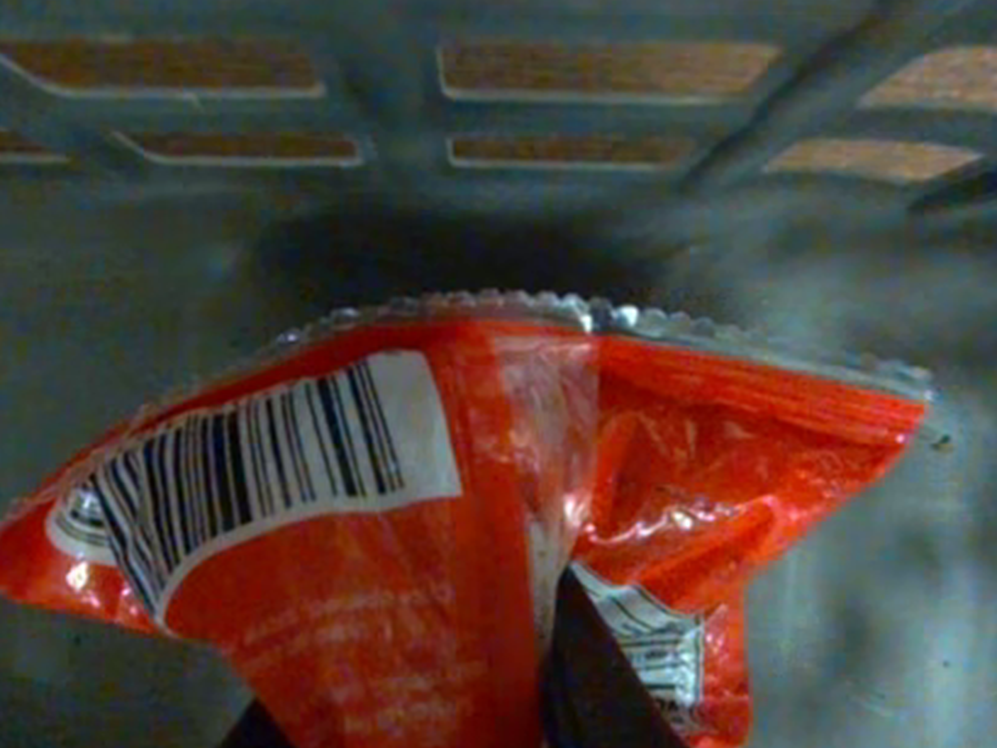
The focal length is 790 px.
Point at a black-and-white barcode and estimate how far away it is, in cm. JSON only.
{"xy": [327, 444], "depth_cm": 8.1}
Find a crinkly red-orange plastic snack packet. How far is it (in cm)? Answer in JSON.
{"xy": [322, 520], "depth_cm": 7.9}
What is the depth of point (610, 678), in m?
0.07
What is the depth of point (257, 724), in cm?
6.4
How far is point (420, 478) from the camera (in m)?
0.08
